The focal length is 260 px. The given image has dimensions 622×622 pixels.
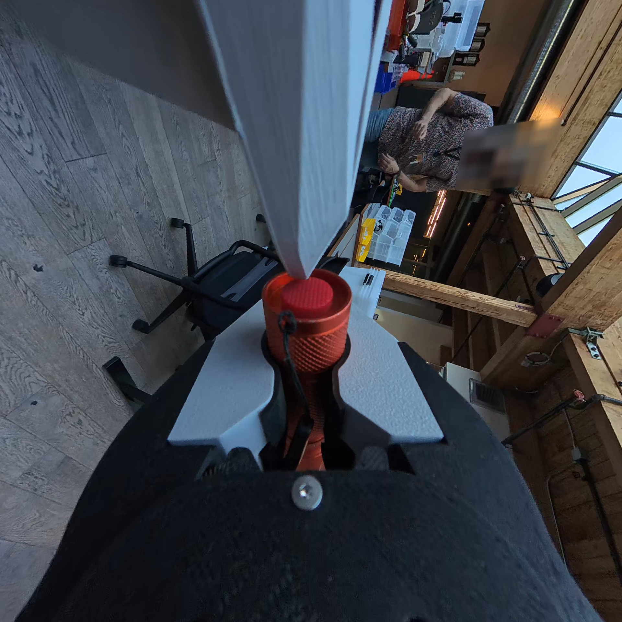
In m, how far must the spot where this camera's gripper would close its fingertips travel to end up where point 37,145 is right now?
1.283

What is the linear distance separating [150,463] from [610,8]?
26.640 feet

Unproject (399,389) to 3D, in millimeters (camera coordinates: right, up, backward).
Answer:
(26, -23, -76)

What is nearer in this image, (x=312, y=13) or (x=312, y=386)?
(x=312, y=13)

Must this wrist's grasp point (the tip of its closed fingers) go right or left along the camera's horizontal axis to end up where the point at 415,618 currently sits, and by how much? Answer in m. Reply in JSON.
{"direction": "right", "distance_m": 0.016}

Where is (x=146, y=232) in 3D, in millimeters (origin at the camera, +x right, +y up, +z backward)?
(-838, 401, -1328)

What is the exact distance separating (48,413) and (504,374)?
4500mm

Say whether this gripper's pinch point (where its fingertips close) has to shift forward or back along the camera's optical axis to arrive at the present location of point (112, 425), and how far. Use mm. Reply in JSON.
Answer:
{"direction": "forward", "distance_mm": 1335}

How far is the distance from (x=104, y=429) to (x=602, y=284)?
4.136 metres

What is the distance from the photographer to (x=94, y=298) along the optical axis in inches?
46.87

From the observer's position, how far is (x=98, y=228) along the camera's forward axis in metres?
1.119

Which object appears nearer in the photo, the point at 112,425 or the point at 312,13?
the point at 312,13

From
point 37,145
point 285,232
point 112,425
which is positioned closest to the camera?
point 285,232

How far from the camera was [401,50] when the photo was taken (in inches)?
66.25

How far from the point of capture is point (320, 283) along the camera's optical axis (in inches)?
3.16

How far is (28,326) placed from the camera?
99.3cm

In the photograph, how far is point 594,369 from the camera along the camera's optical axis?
2434 mm

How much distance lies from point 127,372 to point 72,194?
2.947ft

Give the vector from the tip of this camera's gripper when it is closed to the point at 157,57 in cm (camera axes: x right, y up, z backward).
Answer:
(-2.3, 2.7, 11.2)

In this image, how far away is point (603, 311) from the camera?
8.578ft

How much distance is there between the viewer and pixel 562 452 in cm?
276.9

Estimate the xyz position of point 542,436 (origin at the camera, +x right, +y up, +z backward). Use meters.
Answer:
(2.766, -1.498, -3.114)

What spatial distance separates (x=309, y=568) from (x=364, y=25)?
0.080 metres

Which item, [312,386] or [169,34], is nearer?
[169,34]

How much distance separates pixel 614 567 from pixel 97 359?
151.32 inches

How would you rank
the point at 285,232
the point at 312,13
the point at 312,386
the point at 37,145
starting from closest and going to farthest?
the point at 312,13 < the point at 285,232 < the point at 312,386 < the point at 37,145

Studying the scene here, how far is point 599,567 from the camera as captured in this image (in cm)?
209.5
